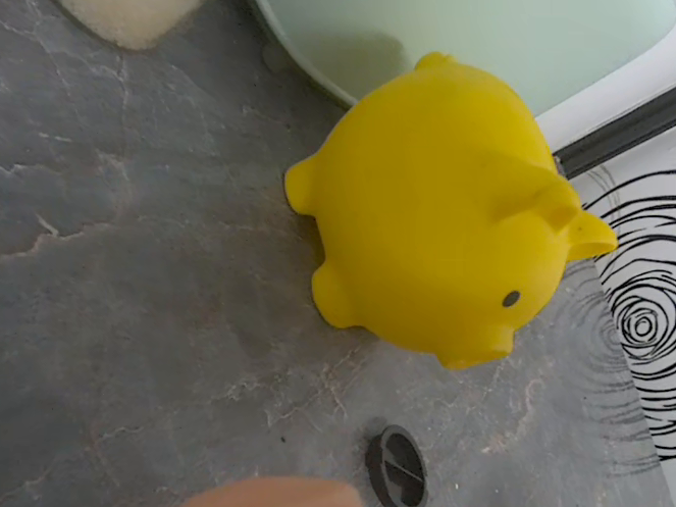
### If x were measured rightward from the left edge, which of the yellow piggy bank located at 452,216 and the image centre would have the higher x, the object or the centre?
the object

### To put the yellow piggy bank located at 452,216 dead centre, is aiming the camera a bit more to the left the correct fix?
no

